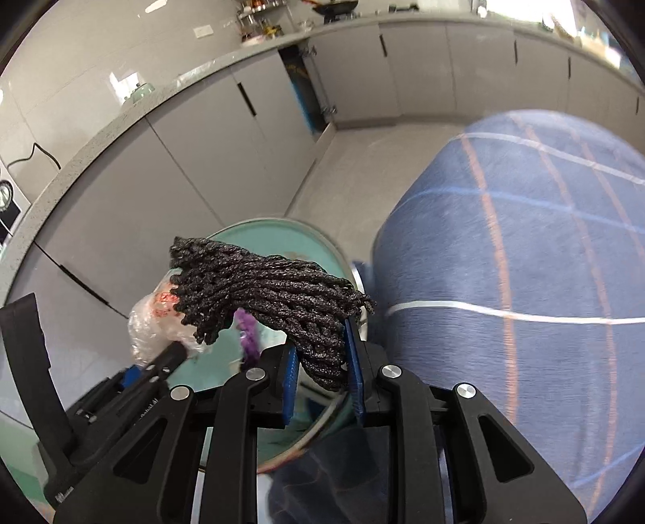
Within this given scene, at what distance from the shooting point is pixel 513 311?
9.2 centimetres

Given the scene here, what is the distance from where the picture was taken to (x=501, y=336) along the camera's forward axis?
0.087 metres

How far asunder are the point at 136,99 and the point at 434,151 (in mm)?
1524

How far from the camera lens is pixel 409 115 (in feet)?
4.338

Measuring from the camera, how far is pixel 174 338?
15.8cm

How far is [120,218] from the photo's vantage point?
0.418m

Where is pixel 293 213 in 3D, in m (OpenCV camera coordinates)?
(-0.121, -0.244, 1.152)

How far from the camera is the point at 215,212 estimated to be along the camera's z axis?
0.699 m

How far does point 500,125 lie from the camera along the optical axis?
18.1cm

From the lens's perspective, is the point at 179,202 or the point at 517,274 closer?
the point at 517,274

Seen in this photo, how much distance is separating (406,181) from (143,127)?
107.4cm

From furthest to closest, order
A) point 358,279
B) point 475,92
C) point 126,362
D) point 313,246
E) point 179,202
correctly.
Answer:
1. point 475,92
2. point 179,202
3. point 126,362
4. point 313,246
5. point 358,279

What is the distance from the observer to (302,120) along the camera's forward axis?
110.0 cm

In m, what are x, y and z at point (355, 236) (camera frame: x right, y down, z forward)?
(0.143, -0.112, 0.983)

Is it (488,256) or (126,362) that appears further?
(126,362)

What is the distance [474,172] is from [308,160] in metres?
1.172

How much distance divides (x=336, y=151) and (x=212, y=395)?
1.535 m

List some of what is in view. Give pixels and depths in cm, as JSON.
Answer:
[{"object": "teal tabletop", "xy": [274, 238], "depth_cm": 22.9}, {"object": "plastic bag", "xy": [157, 322], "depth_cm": 15.3}, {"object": "blue checked fabric mass", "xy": [524, 282], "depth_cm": 9.9}]
